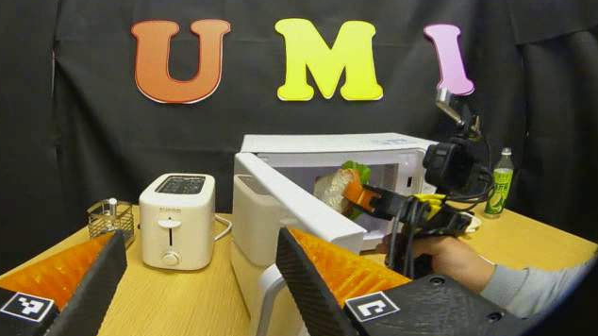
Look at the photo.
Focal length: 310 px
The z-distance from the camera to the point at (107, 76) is 745 mm.
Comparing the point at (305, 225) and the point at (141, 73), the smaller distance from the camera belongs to the point at (305, 225).
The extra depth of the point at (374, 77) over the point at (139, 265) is 448 mm.
